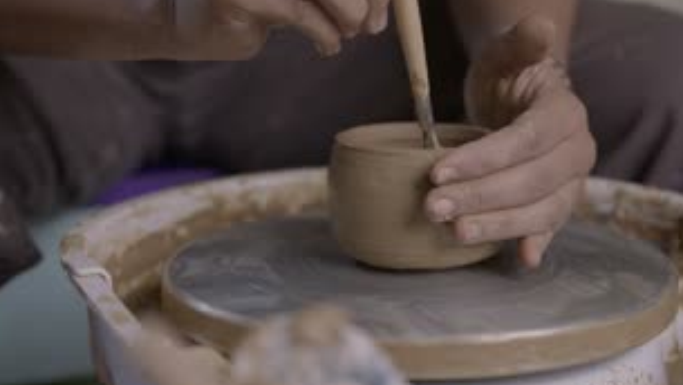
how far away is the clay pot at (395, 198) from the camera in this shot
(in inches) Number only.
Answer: 35
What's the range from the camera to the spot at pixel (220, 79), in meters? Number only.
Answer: 1.22
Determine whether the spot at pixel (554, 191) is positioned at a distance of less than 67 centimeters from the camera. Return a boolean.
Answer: false
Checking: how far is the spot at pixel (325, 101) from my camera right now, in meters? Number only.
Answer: 1.22
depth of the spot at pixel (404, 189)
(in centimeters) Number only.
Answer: 89
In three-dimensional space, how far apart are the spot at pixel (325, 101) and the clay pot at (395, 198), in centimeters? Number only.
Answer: 34
